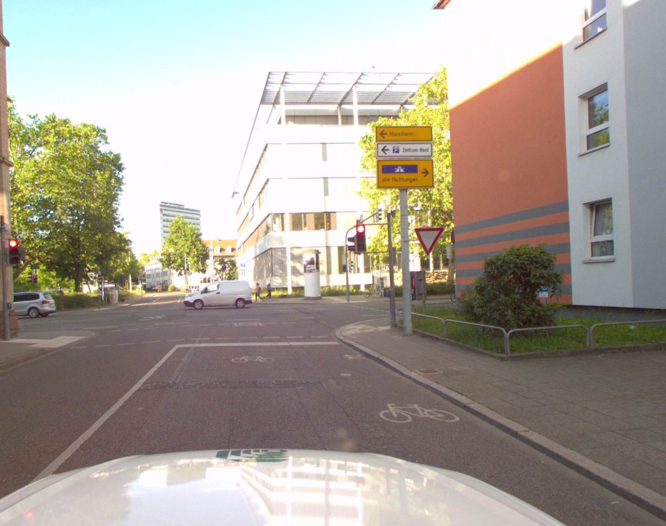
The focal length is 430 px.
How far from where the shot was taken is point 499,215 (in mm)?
16106

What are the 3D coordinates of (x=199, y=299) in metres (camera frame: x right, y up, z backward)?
(-8.74, -2.34, -26.90)

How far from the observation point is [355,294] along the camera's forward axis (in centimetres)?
4090

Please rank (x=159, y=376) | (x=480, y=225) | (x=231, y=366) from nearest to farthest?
(x=159, y=376), (x=231, y=366), (x=480, y=225)

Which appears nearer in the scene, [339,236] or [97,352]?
[97,352]

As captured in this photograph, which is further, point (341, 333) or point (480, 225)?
point (480, 225)

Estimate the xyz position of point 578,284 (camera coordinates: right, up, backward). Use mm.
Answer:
(6316, -608, -13184)

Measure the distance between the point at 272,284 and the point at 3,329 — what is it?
34515 mm

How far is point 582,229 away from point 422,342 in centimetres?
566

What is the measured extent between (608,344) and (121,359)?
938 centimetres

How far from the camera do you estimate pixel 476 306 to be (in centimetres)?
1014

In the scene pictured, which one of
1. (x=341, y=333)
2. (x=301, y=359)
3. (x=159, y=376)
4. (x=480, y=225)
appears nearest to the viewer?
(x=159, y=376)

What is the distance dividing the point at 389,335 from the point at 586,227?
5827 mm

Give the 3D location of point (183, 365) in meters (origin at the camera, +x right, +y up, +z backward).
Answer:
(-2.91, -1.96, -7.94)

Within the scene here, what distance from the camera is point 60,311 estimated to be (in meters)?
25.6

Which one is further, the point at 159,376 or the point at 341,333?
the point at 341,333

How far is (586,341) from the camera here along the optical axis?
342 inches

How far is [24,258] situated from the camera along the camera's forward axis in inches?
487

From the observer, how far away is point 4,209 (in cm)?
1276

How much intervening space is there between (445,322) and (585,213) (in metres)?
4.94

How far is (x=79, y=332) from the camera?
14.9 metres

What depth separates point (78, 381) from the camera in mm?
6791

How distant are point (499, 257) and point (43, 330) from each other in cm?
1684
